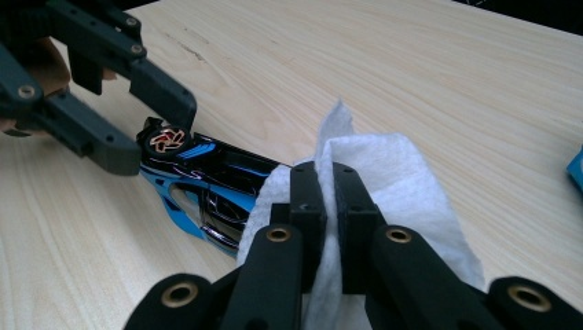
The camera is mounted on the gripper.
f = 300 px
the white wet wipe @ <404, 200> depth: 11 centimetres
sensor-to-spot at pixel <464, 194> distance: 20 centimetres
range to the spot at pixel <325, 29>: 36 centimetres
distance camera to the spot at pixel <239, 171>: 12 centimetres
the spot at pixel <338, 277> depth (from camera): 7 centimetres
